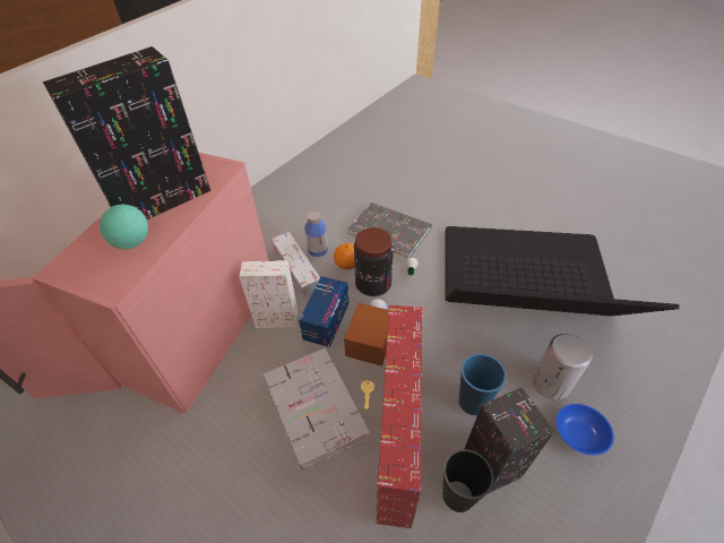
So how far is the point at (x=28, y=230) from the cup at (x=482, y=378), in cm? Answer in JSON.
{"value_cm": 90.3}
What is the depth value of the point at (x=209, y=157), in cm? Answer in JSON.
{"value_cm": 83.4}
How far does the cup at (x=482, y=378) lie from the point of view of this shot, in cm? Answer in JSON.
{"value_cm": 84.5}
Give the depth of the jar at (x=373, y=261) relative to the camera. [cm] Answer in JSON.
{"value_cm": 94.1}
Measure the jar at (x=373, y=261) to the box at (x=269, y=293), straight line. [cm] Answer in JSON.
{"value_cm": 21.7}
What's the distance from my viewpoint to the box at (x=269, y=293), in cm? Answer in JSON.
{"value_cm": 89.1}
